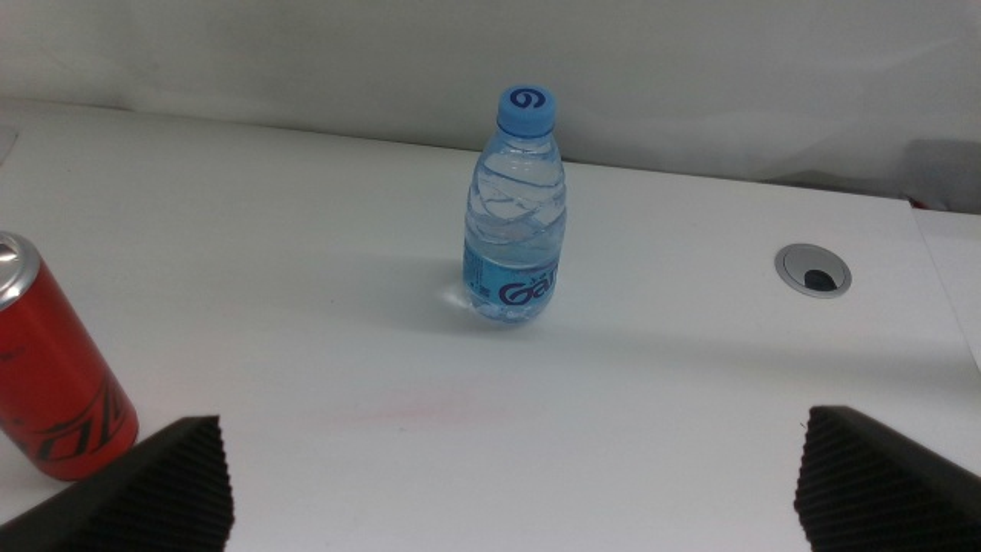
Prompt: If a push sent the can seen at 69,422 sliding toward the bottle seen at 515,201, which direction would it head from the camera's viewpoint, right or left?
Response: right

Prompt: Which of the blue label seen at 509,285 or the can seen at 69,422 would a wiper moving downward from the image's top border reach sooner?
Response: the blue label

